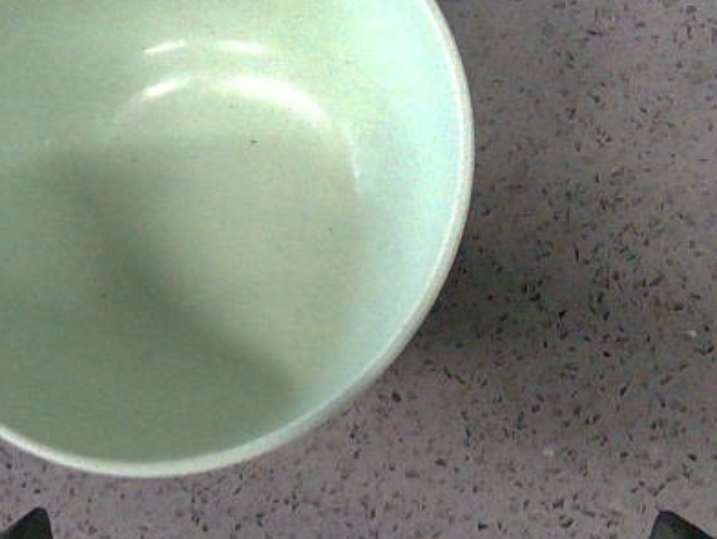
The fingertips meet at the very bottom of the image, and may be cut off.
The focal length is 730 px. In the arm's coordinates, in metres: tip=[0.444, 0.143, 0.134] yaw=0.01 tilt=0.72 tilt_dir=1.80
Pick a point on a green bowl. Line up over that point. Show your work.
Green bowl: at (166, 192)
Spot straight below the gripper: (370, 512)
Gap right in the image ≈ -0.057 m
Gap up in the image ≈ 0.090 m
Image right, in the arm's axes = (cos(yaw), sin(yaw)) = (cos(0.01), sin(0.01)) = (1.000, 0.010)
Image up, in the arm's axes = (-sin(yaw), cos(yaw)) = (-0.010, 1.000)
Move = gap right × image right + gap up × image up = -0.057 × (1.000, 0.010) + 0.090 × (-0.010, 1.000) = (-0.058, 0.089) m
Target = tip + move = (0.444, 0.143) + (-0.058, 0.089) = (0.386, 0.232) m
Distance to move = √((-0.058)² + 0.089²) = 0.106 m
Already lined up (within 0.02 m)? 0.106 ≥ 0.02, so no
